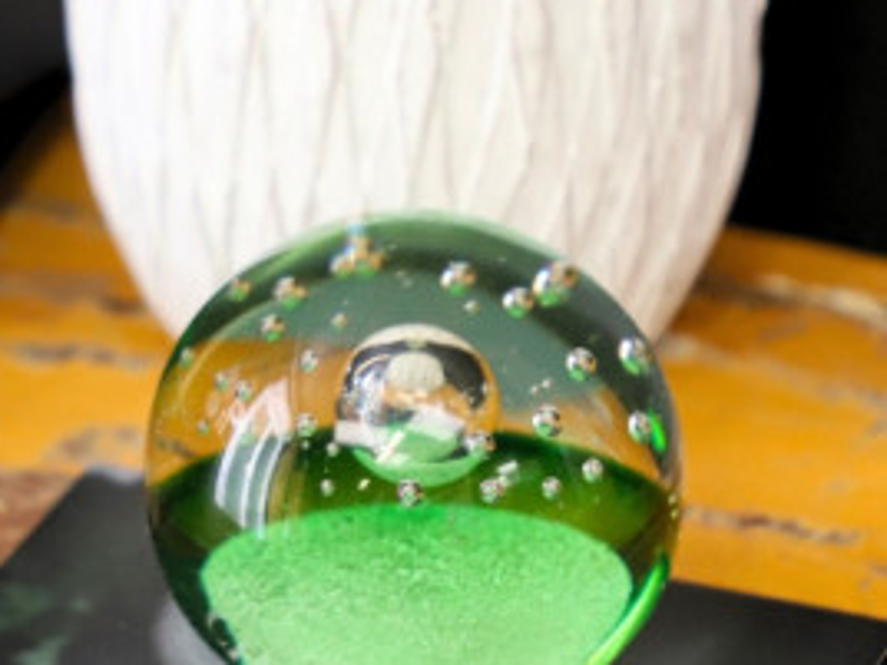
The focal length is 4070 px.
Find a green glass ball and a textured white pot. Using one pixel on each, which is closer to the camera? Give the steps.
Green glass ball: at (412, 474), depth ≈ 74.1 cm
Textured white pot: at (412, 41), depth ≈ 85.3 cm
Comparison: 74.1 < 85.3
Closer: green glass ball
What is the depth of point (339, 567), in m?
0.74
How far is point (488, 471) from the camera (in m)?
0.74
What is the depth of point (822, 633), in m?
0.79
